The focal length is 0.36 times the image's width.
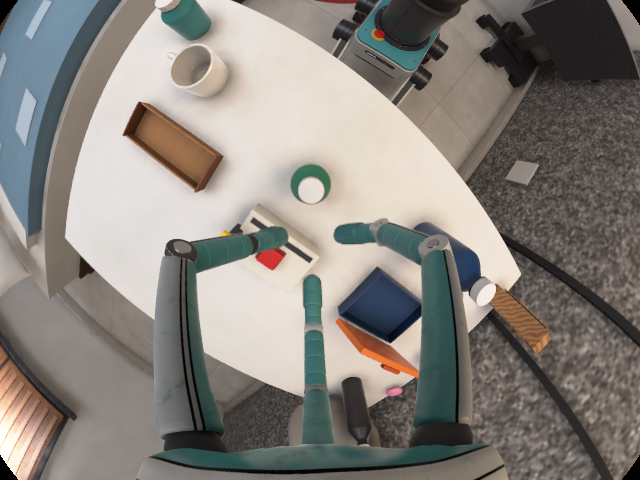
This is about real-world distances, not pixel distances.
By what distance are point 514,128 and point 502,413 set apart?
1.255 metres

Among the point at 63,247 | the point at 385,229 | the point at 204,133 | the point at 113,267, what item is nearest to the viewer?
the point at 385,229

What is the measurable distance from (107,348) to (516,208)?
2987mm

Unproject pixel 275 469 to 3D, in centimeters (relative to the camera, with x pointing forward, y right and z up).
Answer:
(1.8, -0.5, -2.7)

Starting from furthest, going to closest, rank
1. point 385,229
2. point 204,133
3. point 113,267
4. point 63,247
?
point 63,247 > point 113,267 > point 204,133 > point 385,229

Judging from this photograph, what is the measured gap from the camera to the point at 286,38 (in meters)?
0.278

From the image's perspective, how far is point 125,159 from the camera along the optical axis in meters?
0.328

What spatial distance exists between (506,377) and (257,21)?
942mm

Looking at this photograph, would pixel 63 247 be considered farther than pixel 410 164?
Yes

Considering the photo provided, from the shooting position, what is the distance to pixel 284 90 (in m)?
0.315

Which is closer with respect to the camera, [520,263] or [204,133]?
[204,133]

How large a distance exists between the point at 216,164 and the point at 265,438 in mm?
1472

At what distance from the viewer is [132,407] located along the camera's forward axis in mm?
1115

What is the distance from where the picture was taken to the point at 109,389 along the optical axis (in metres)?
1.068

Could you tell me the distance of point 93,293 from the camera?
1.260 m

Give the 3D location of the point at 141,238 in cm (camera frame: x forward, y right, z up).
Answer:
(39.0, -37.6, 0.3)

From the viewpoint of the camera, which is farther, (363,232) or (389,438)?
(389,438)

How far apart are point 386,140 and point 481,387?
0.655m

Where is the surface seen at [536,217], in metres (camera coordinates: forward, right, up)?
(0.547, 0.739, 0.077)

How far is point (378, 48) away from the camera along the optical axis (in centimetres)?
53.4

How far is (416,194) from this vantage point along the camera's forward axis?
38.8 centimetres

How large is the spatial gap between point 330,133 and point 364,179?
9.5 centimetres

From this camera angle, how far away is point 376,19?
0.485m
